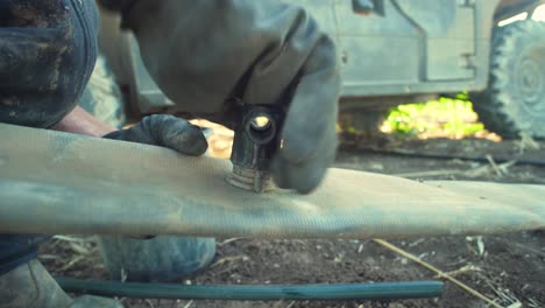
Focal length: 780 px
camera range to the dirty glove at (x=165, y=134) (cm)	103.0
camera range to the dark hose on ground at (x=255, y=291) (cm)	122.0
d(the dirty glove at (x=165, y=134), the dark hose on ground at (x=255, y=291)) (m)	0.327
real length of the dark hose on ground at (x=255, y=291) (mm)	596
